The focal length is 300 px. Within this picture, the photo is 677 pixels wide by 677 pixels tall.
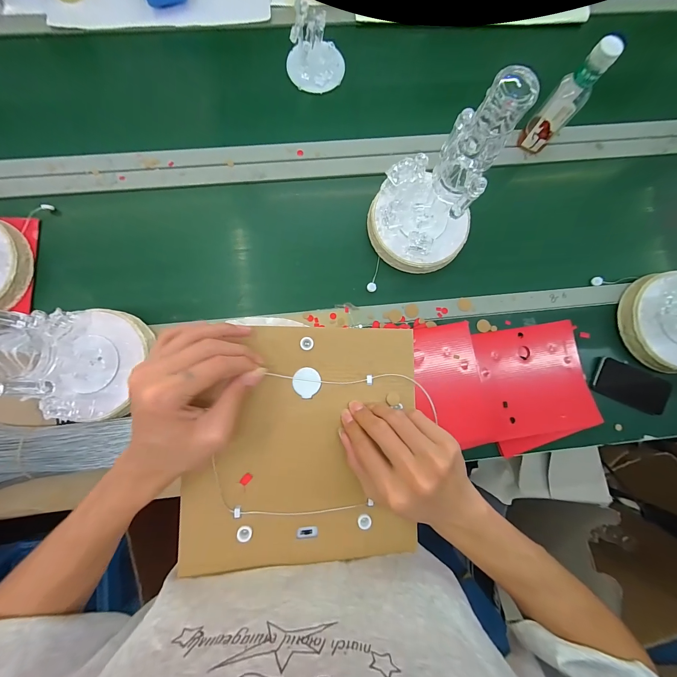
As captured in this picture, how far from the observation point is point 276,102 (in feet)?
3.614

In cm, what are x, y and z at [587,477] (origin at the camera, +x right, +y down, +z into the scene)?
(62.5, 34.9, 75.6)

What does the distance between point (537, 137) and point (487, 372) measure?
0.527 metres

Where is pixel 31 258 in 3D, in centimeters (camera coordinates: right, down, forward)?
(-62.5, -16.2, 61.4)

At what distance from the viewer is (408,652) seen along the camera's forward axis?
0.196m

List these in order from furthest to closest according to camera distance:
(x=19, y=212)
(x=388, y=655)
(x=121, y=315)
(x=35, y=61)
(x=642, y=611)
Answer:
(x=642, y=611), (x=35, y=61), (x=19, y=212), (x=121, y=315), (x=388, y=655)

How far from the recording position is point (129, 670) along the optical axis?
0.566 ft

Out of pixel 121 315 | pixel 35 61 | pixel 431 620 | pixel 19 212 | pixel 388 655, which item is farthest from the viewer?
pixel 35 61

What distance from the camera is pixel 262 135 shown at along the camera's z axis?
1.209 meters

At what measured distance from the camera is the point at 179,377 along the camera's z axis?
0.666ft

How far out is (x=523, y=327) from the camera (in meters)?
0.654

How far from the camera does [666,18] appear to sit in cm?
99.3

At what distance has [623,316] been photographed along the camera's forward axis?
0.657m

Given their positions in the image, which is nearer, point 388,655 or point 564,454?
point 388,655

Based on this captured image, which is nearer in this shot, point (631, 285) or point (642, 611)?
point (631, 285)

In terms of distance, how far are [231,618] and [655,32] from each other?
182.9 cm

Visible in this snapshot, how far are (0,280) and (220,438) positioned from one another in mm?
698

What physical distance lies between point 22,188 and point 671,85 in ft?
5.591

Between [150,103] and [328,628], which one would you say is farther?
[150,103]

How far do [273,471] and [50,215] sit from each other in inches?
29.59

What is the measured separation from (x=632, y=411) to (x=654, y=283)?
27.8 cm

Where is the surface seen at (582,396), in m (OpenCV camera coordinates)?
(0.510, 0.123, 0.632)

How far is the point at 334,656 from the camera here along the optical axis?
18.2cm
